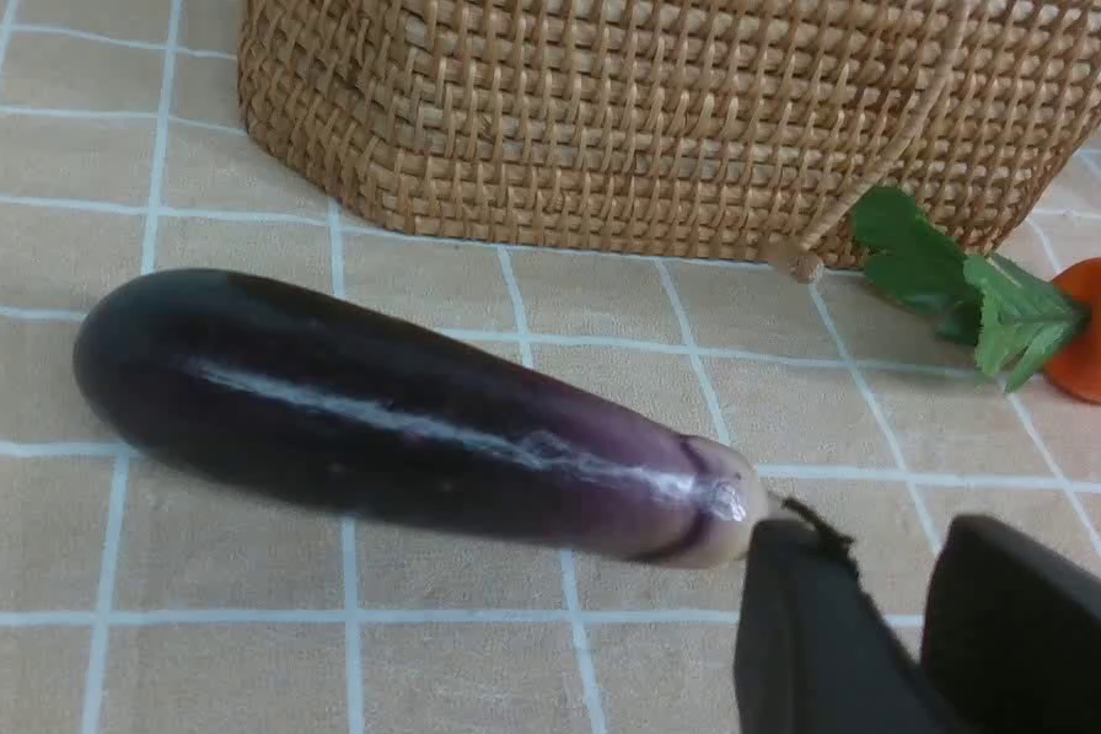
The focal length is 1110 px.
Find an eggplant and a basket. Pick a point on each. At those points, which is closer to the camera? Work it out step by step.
Eggplant: pixel (395, 429), depth: about 21.4 cm
Basket: pixel (702, 47), depth: about 27.0 cm
Comparison: 21.4 < 27.0
Closer: eggplant
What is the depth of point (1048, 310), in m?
0.30
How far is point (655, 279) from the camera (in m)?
0.33
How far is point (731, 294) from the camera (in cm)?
33.2
